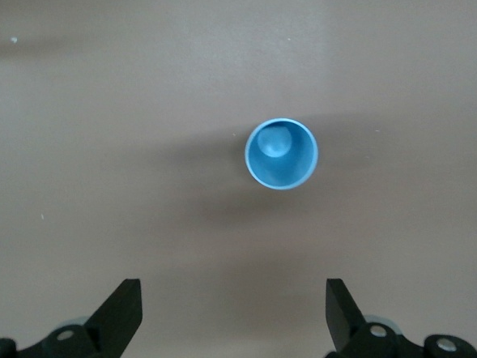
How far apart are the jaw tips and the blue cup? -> roughly 30.3 cm
